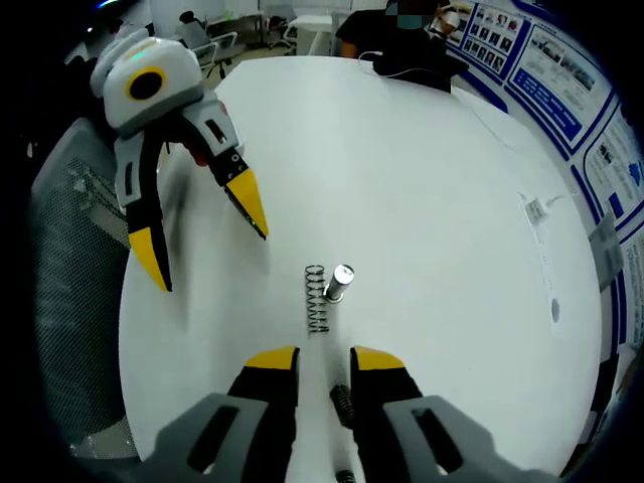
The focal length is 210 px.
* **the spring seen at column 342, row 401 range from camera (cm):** 11.8
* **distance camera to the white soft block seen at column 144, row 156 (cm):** not visible
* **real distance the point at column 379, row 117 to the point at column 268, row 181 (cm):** 20.9
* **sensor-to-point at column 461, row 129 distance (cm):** 30.5
